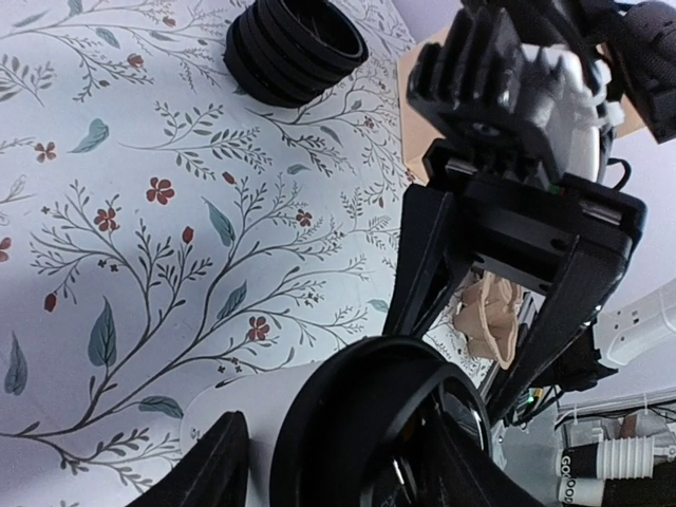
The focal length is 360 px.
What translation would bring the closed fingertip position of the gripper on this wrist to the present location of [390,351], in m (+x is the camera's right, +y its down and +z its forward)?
(0.017, -0.020, 0.013)

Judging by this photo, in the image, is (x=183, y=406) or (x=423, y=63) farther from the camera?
(x=183, y=406)

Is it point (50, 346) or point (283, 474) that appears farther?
point (50, 346)

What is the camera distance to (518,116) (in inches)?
2.37

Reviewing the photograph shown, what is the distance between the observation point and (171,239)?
0.179m

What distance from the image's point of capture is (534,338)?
110 mm

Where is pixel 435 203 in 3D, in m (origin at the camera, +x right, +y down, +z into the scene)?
(0.040, -0.018, 0.140)

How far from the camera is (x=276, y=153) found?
25.2cm

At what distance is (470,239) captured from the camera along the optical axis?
0.171m

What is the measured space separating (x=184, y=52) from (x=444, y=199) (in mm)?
205

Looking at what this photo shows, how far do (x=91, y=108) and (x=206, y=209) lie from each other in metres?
0.092

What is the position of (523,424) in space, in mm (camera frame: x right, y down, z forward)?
(286, 267, 453)

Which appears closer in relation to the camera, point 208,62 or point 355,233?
point 208,62

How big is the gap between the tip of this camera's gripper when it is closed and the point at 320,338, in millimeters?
140

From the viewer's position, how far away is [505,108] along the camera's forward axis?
5.9cm

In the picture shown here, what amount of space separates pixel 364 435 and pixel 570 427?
2.847ft

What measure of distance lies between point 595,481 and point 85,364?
0.858 metres

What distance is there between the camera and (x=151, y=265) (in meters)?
0.167

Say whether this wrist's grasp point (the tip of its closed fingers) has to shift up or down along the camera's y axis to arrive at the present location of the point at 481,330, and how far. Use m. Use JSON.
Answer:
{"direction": "down", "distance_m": 0.029}

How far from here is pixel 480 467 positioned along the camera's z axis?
0.204 feet

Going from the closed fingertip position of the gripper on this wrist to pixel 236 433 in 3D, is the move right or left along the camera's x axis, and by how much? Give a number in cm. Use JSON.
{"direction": "left", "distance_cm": 2.6}

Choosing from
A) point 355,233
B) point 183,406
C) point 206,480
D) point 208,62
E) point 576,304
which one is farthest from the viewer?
point 355,233

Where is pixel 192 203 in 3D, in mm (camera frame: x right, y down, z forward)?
(-81, -26, 194)

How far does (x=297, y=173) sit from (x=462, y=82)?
0.206 meters

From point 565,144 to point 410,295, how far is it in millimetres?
85

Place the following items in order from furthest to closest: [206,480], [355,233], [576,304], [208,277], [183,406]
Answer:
[355,233] > [208,277] > [183,406] > [576,304] > [206,480]

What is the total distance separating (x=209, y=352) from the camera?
17.6cm
